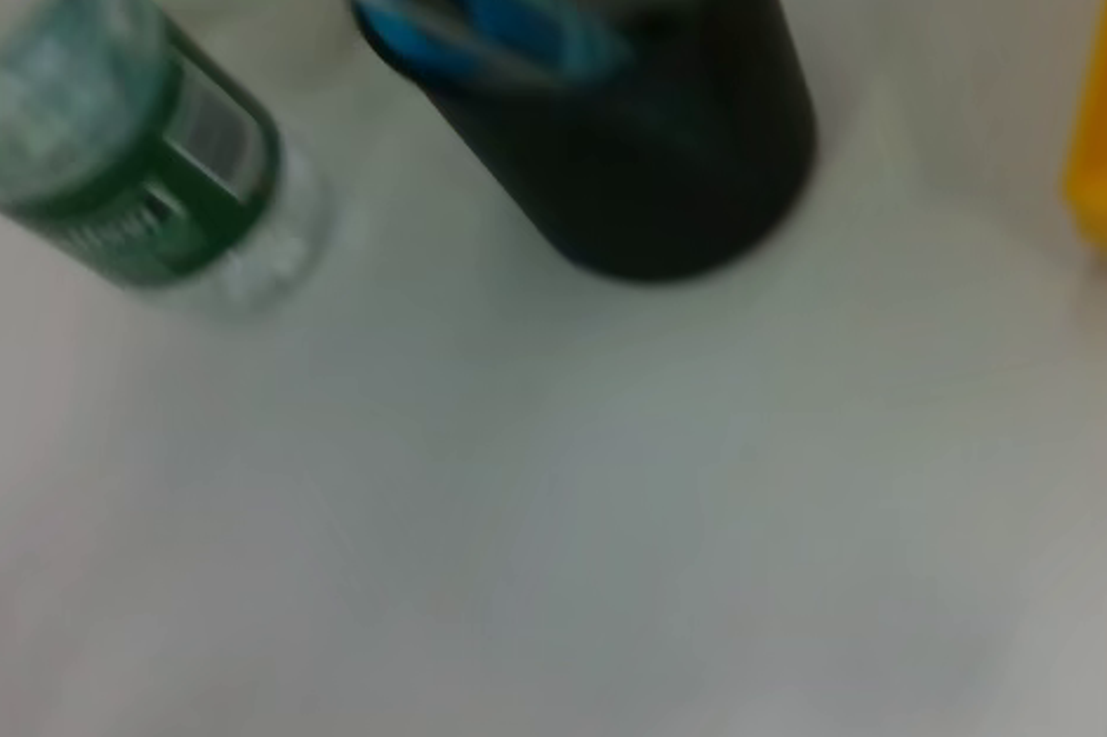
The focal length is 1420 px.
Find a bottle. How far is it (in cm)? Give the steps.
Pixel: (123, 147)
Endpoints: (5, 213), (180, 31)
Size in the image = sqrt((180 - 5)^2 + (213 - 31)^2) = 252 px
True size: about 5.5 cm
Distance from the camera = focal length * true size / size in the image = 1420 * 5.5 / 252 = 31.0 cm
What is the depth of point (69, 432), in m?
0.38
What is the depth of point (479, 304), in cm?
36.7
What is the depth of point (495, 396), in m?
0.36
